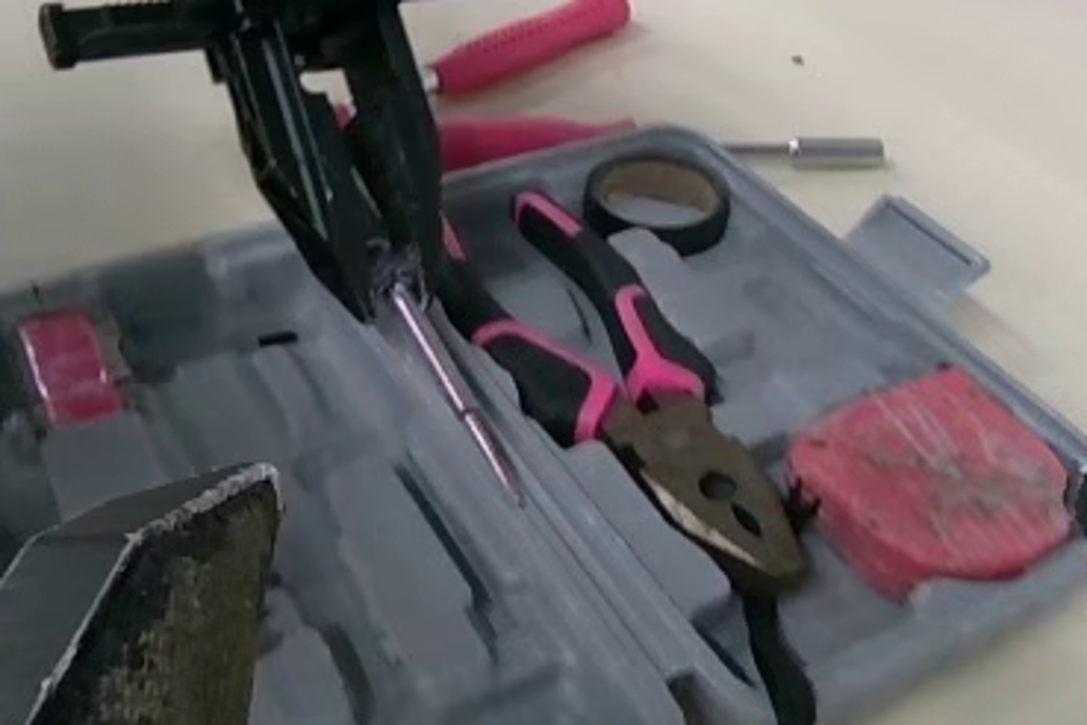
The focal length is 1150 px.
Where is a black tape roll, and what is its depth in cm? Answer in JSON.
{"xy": [673, 181], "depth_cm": 35.2}
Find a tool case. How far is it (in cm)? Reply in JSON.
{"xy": [490, 667], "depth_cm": 22.7}
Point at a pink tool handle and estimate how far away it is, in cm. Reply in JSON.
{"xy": [596, 16], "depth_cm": 45.1}
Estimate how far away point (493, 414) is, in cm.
27.1
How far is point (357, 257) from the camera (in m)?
0.262
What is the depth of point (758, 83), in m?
0.433
